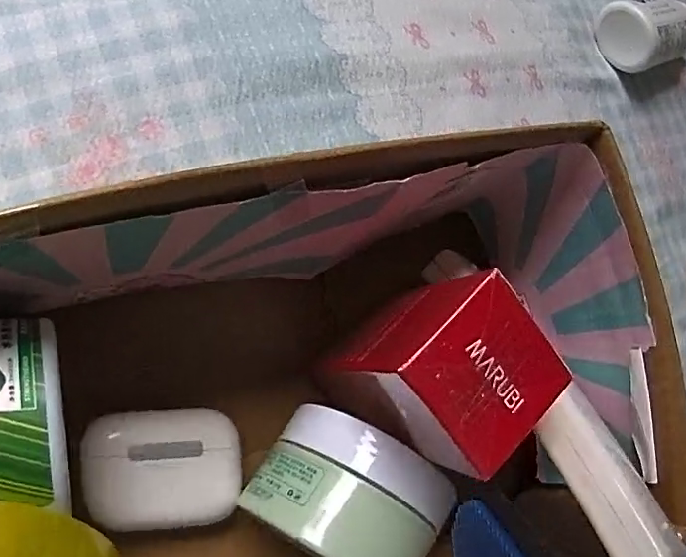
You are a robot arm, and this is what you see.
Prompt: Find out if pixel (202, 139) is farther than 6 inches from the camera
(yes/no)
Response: Yes.

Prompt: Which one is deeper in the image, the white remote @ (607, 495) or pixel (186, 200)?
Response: white remote @ (607, 495)

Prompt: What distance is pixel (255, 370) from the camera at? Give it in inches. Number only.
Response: 9

